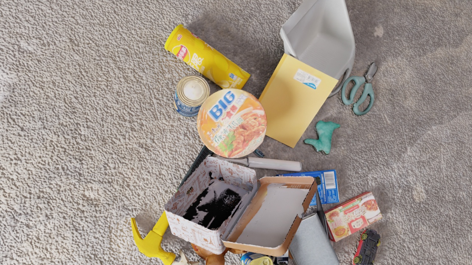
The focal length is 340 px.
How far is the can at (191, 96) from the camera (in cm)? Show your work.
Opposite edges: (191, 75), (191, 117)
Physical span ≈ 9.6 cm
Span in pixels = 117 − 75 = 42 px
Distance = focal length × physical span / span in pixels = 340 × 9.6 / 42 = 77.7 cm
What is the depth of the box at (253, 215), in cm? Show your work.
Opposite edges: (171, 197), (300, 223)
Physical span ≈ 25.8 cm
Span in pixels = √((300 − 171)² + (223 − 197)²) = 132 px
Distance = focal length × physical span / span in pixels = 340 × 25.8 / 132 = 66.5 cm
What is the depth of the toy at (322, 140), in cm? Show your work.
Opposite edges: (329, 121), (317, 151)
Physical span ≈ 8.6 cm
Span in pixels = √((329 − 317)² + (151 − 121)²) = 32 px
Distance = focal length × physical span / span in pixels = 340 × 8.6 / 32 = 91.4 cm
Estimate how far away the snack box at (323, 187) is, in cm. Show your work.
Opposite edges: (276, 175), (335, 170)
Physical span ≈ 15.0 cm
Span in pixels = √((335 − 276)² + (175 − 170)²) = 59 px
Distance = focal length × physical span / span in pixels = 340 × 15.0 / 59 = 86.4 cm
